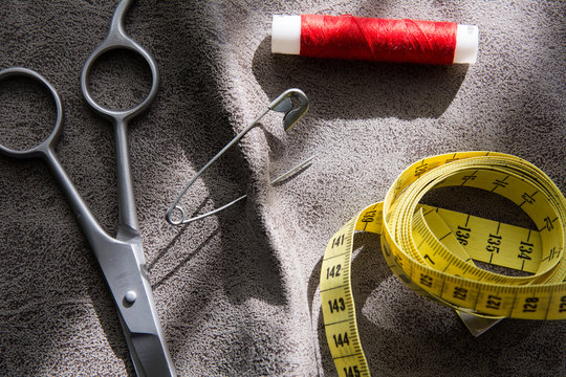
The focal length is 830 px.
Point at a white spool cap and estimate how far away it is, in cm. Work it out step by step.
Position in the image: (286, 35)
Endpoints: (285, 52), (286, 16)
Size in the image = √((286 − 285)² + (52 − 16)²) = 36 px
Actual size ≈ 1.1 cm
Depth = focal length × actual size ÷ size in the image = 830 × 1.1 ÷ 36 = 25.4 cm
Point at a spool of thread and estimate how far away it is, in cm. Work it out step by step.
Position in the image: (374, 40)
Endpoints: (271, 34), (477, 44)
Size in the image = √((477 − 271)² + (44 − 34)²) = 206 px
Actual size ≈ 6.3 cm
Depth = focal length × actual size ÷ size in the image = 830 × 6.3 ÷ 206 = 25.4 cm
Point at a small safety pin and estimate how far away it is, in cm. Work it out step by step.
Position in the image: (287, 124)
Endpoints: (171, 224), (306, 97)
Size in the image = √((306 − 171)² + (224 − 97)²) = 185 px
Actual size ≈ 5.4 cm
Depth = focal length × actual size ÷ size in the image = 830 × 5.4 ÷ 185 = 24.2 cm
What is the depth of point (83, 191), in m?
0.25
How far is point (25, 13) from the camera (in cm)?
26.3
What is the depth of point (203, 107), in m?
0.26
